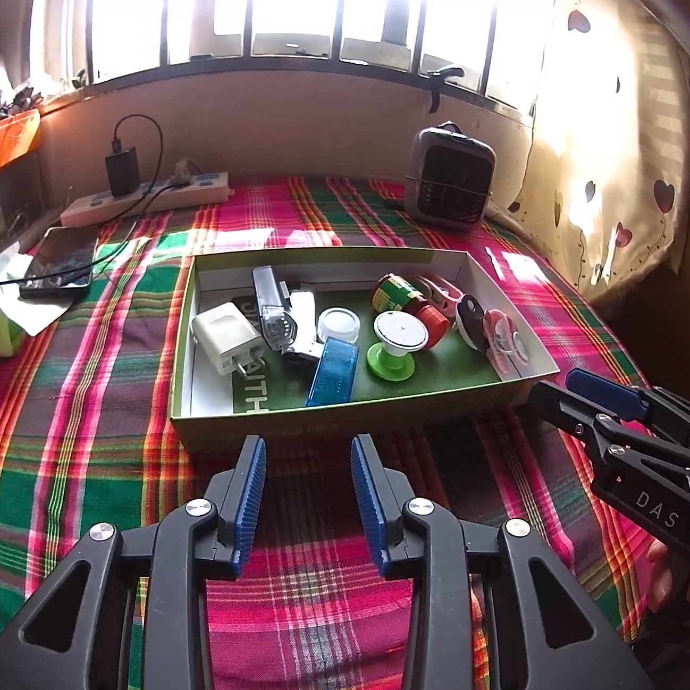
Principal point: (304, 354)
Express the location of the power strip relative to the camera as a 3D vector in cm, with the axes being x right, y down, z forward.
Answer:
(-13.2, -22.8, 38.2)
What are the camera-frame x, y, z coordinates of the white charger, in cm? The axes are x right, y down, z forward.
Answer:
(-4.7, -1.3, 19.3)
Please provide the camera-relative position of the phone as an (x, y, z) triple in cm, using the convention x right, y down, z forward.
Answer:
(-26.9, -12.7, 27.9)
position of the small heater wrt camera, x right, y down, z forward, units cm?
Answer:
(18.5, -24.2, 33.1)
